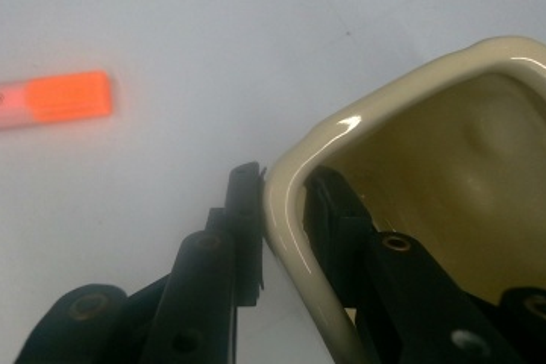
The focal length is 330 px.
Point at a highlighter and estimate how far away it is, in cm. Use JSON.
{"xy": [20, 103], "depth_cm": 17.6}
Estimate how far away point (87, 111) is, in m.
0.181
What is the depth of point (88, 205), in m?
0.182
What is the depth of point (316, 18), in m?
0.196
